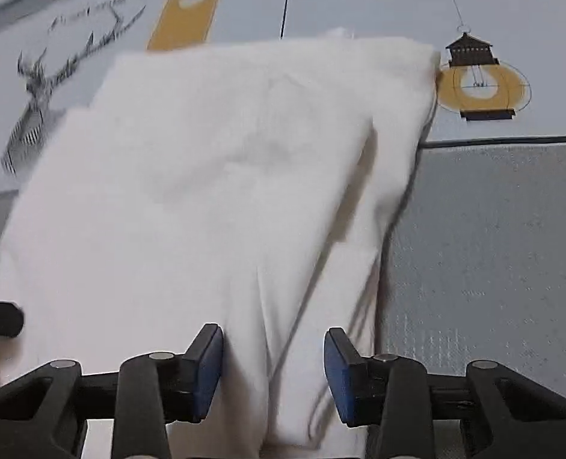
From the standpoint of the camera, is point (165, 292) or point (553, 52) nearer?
point (165, 292)

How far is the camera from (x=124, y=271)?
192 mm

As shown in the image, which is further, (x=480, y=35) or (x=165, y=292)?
(x=480, y=35)

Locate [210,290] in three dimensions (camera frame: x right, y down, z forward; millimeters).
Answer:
(-28, 24, 174)

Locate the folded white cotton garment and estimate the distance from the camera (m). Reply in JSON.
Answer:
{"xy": [206, 202], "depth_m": 0.198}

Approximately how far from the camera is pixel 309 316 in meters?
0.167

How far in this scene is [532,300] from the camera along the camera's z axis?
0.186 metres

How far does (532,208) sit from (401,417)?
178 millimetres

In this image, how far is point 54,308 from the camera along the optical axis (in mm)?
193

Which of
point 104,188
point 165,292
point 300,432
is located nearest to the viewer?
point 300,432

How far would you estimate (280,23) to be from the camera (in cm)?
32.8

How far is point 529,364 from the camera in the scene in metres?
0.174

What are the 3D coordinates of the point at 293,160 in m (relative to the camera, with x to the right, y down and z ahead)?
(0.005, -0.030, 0.194)

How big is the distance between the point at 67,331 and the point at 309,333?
11.1 centimetres

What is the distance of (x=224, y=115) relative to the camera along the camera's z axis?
0.223m

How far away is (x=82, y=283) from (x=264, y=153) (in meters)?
0.104

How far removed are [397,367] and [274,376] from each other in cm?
7.5

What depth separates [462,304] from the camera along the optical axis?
0.196 metres
